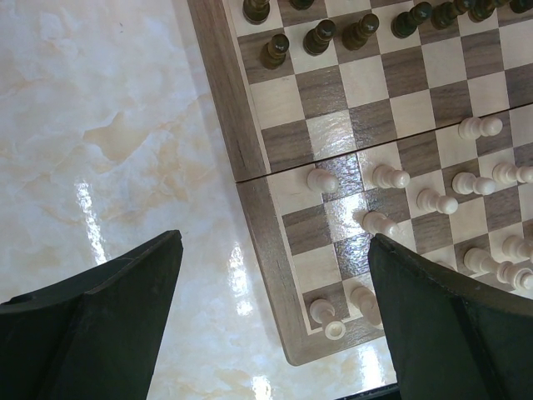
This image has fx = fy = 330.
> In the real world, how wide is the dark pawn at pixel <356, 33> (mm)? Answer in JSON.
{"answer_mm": 13}
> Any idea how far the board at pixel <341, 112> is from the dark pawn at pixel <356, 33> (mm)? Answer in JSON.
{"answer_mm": 48}
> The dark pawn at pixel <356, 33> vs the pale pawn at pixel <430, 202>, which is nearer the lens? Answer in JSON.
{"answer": "dark pawn"}
